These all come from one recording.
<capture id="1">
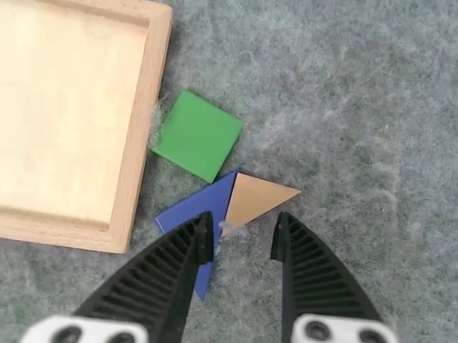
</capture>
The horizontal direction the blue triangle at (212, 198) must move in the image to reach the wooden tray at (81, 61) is left.
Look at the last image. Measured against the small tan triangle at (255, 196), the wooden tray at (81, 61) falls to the left in the image.
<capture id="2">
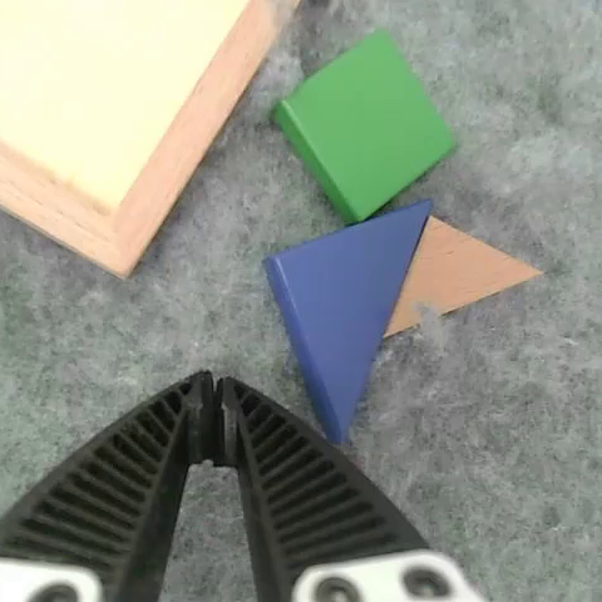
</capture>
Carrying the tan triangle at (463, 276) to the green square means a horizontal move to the left in the frame.
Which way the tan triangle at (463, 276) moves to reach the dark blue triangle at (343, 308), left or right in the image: left.
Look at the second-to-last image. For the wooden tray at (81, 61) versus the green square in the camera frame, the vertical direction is up.
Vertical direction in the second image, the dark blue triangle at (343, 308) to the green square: up.
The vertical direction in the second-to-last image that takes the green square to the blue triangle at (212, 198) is down.
